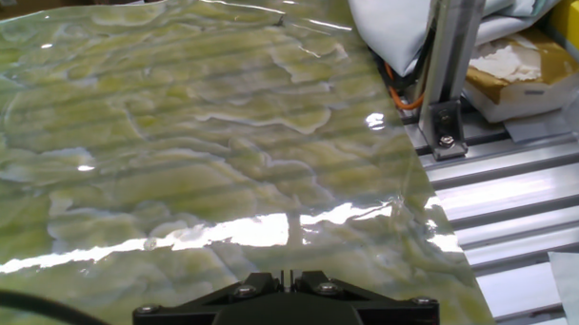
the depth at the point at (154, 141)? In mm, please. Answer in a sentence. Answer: I'd say 433mm.
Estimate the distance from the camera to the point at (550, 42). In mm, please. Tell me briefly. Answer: 422mm.
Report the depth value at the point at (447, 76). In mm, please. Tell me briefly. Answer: Estimated at 357mm.
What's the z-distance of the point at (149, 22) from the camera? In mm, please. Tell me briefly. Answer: About 570mm.
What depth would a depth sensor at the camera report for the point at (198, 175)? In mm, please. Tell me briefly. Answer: Estimated at 400mm.
